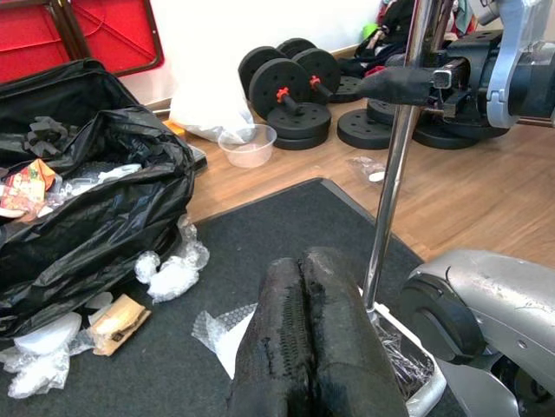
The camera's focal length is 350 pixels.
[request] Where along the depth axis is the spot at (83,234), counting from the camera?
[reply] 621mm
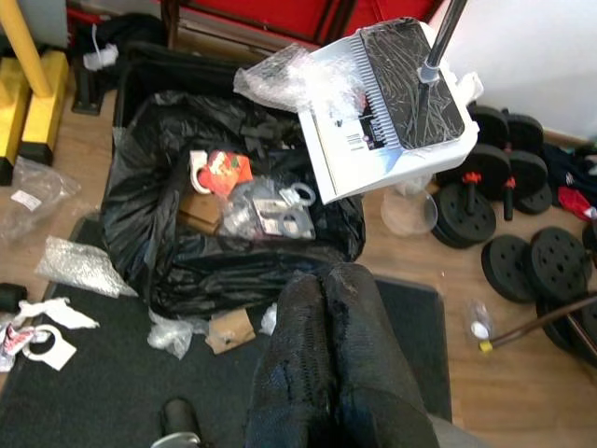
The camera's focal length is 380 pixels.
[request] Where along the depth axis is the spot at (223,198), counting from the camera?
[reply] 819mm
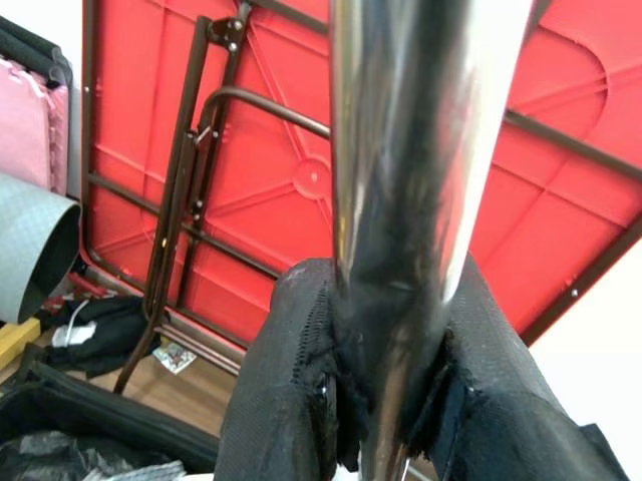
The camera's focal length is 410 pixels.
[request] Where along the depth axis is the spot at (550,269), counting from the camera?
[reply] 607mm
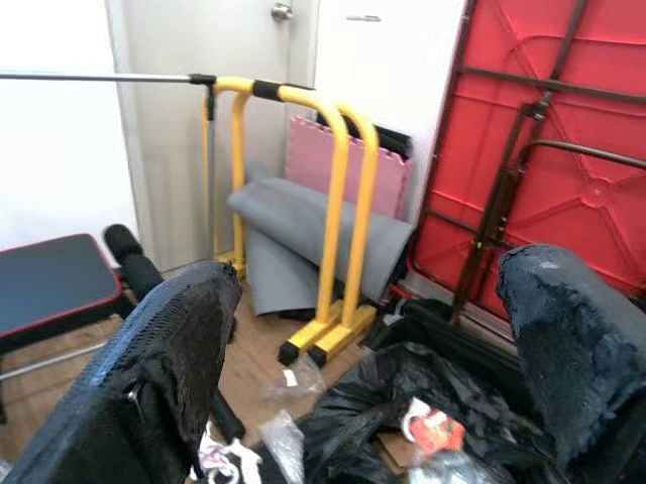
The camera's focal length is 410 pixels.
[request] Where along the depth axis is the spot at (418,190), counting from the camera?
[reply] 1371mm
